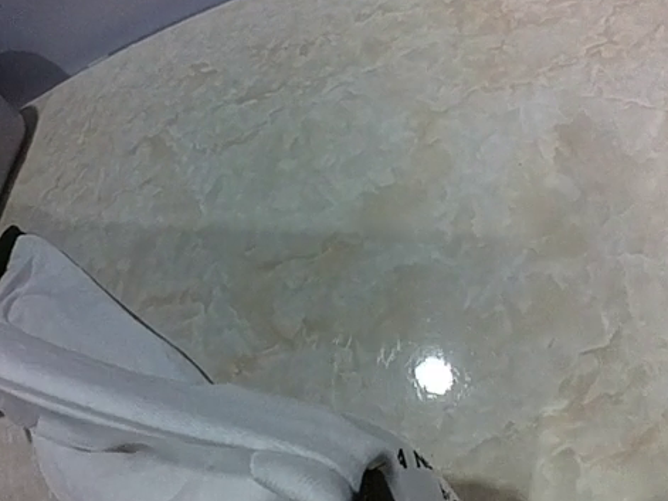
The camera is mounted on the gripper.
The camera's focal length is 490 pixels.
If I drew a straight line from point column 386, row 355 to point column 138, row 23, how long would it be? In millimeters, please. 556 millimeters.
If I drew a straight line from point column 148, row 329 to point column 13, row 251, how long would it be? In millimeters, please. 220 millimeters.
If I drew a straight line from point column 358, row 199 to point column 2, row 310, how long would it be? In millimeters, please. 362 millimeters.
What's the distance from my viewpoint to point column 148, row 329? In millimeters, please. 365 millimeters.
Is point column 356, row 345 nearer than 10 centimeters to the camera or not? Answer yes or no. No.
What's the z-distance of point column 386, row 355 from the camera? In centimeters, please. 28.7 centimeters.
